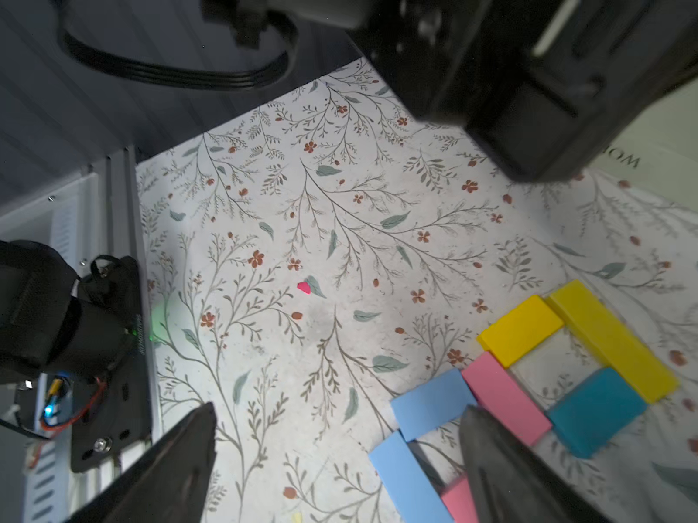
How far away from the viewer does the spot at pixel column 207, row 186 sit, in cm? Answer in JSON.
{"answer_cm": 39.2}

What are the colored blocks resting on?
A floral-patterned white surface

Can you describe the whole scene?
Several colored blocks sit close together on a white surface printed with leafy branches and small flowers. Dark gripper parts are blurred in the foreground, and some black equipment with wires and small lights is on the left. A dark ridged panel is visible at the upper left.

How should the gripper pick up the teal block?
Close the jaws gently on its opposite sides and lift straight up, taking care not to bump the blocks beside it.

How far away from the viewer does the teal block located at column 593, row 410 sit, in cm? Answer in JSON.
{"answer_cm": 21.3}

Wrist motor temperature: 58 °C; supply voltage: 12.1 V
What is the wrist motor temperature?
The wrist motor temperature is 58 °C.

I need to know: is the pink block located at column 502, row 398 over 9.2 centimetres from the camera? Answer in JSON.
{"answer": true}

